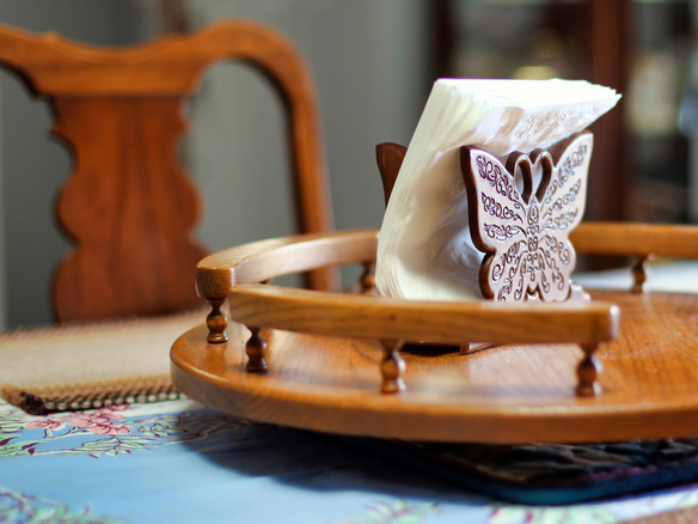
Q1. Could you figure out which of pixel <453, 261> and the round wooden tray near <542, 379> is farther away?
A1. pixel <453, 261>

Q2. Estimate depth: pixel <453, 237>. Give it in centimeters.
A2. 93.8 cm

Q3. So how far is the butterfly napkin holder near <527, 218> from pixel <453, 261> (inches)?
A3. 2.4 in

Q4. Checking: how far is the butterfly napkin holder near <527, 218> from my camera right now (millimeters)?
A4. 957 mm

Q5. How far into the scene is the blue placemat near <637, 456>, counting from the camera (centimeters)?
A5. 80.0 cm

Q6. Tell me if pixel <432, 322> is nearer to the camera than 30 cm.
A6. no

